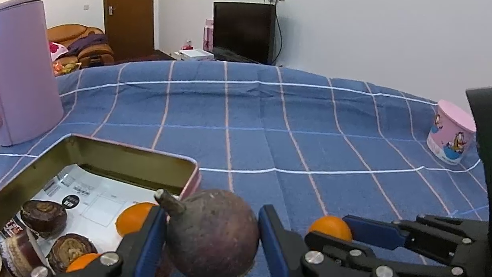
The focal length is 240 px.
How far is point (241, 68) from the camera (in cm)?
38.6
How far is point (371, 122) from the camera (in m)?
0.352
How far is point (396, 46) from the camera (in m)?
0.824
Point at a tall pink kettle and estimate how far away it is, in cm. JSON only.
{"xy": [24, 106], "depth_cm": 27.8}
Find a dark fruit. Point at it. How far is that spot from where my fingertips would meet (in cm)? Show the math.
Where the fingertips would meet: pixel (211, 213), depth: about 13.1 cm
Dark fruit: pixel (213, 228), depth: about 10.0 cm
Ahead = object depth - fingertip depth = 10.0 - 13.1 = -3.1 cm
Right of the fingertips: about 0.1 cm
Down from the fingertips: about -0.1 cm
Straight-line distance = sqrt(ahead^2 + right^2 + down^2) = sqrt((-3.1)^2 + 0.1^2 + (-0.1)^2) = 3.1 cm
